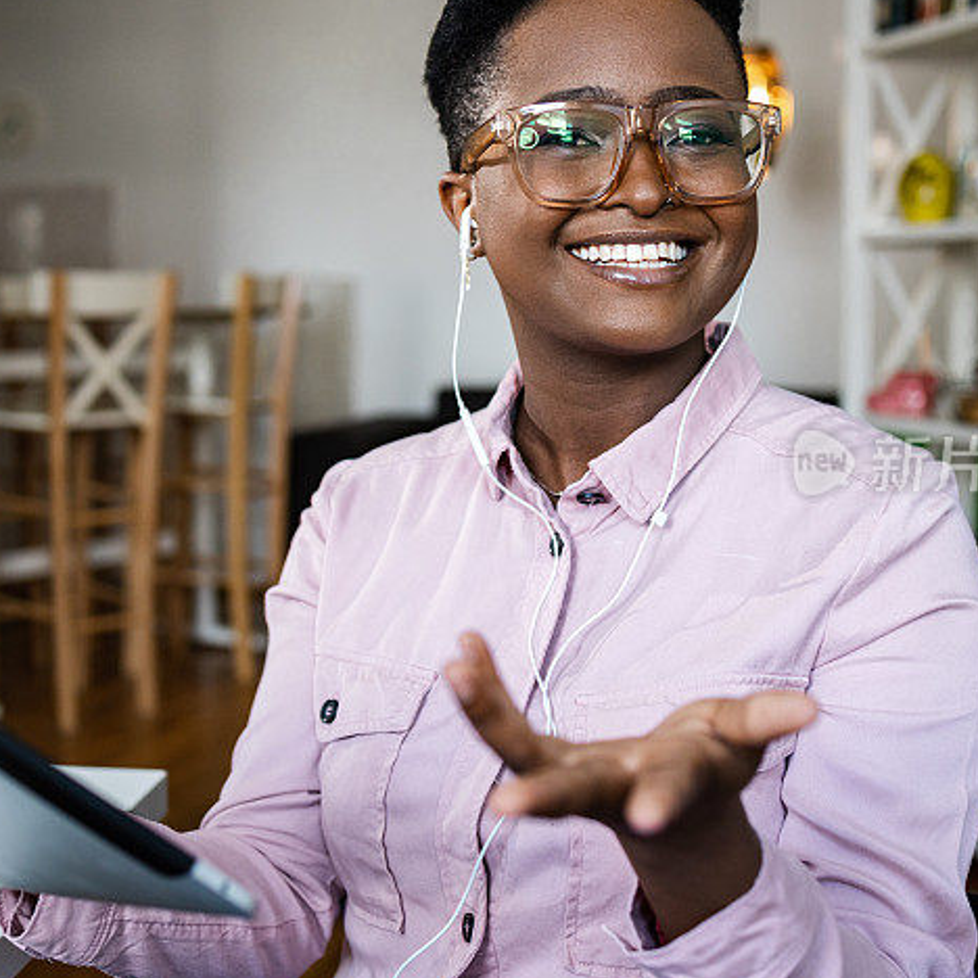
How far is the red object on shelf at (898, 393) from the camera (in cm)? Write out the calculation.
Edge pixels: (868, 397), (936, 397)
Actual size ~ 14.0 cm
Size in pixels = 936 - 868 = 68 px
Focal length ~ 1440 px
Depth = focal length * actual size / size in pixels = 1440 * 14.0 / 68 = 296.5 cm
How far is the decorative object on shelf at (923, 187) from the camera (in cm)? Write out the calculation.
Edge pixels: (926, 150), (926, 224)
Actual size ~ 14.4 cm
Size in pixels = 224 - 150 = 74 px
Depth = focal length * actual size / size in pixels = 1440 * 14.4 / 74 = 280.2 cm
